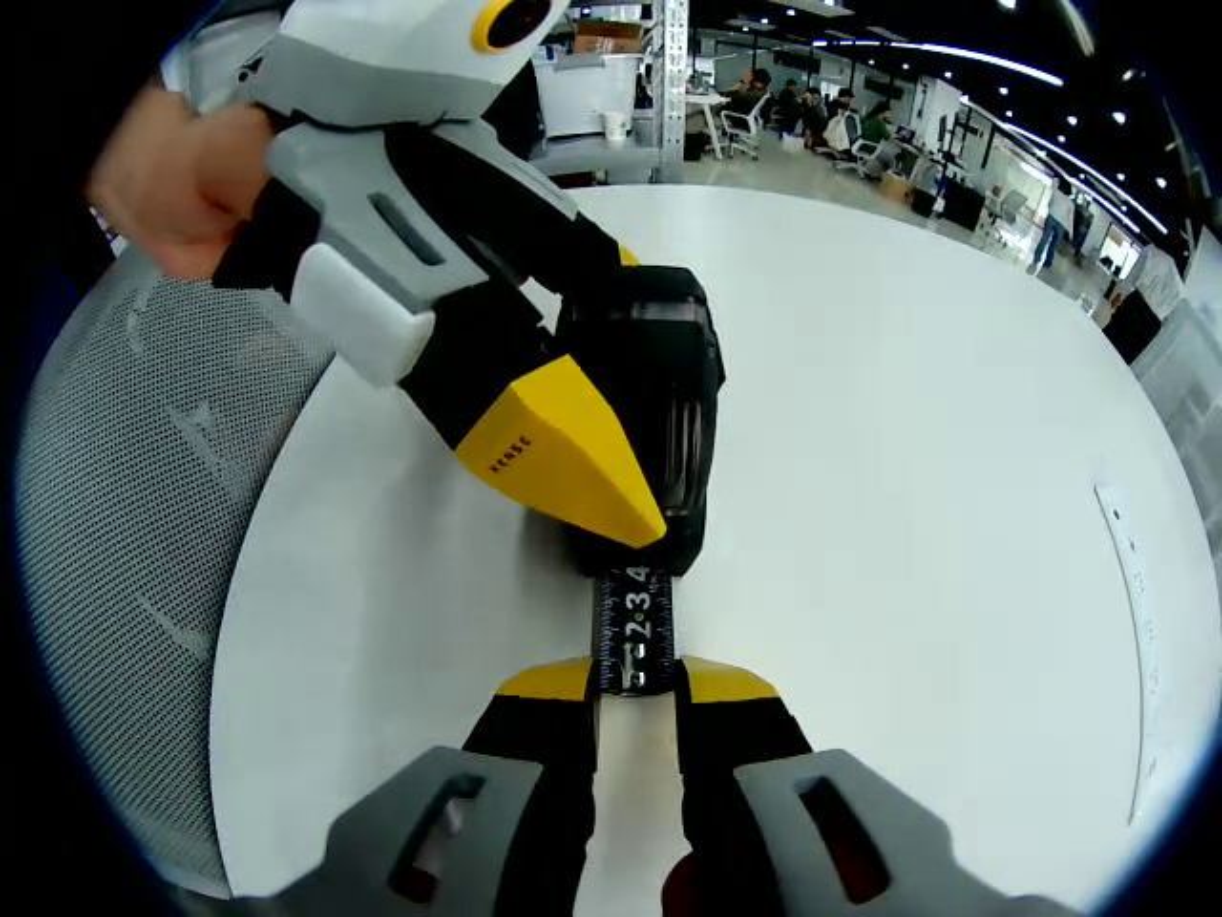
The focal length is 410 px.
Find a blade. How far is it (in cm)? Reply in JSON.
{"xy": [636, 621], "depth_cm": 11.8}
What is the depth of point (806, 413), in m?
0.188
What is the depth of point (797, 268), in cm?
27.7
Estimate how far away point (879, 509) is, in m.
0.156
